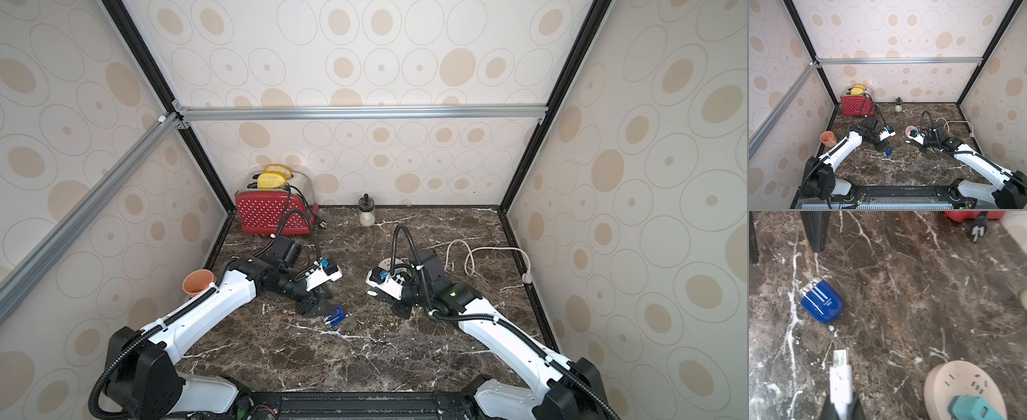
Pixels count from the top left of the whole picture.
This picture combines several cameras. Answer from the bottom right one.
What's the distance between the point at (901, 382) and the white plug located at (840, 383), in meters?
roughly 0.229 m
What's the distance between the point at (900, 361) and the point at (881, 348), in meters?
roughly 0.035 m
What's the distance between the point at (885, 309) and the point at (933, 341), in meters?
roughly 0.092 m
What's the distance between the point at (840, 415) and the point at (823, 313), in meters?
roughly 0.206 m
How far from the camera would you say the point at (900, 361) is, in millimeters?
roughly 308 mm
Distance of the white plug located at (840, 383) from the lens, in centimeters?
roughly 8.0 cm
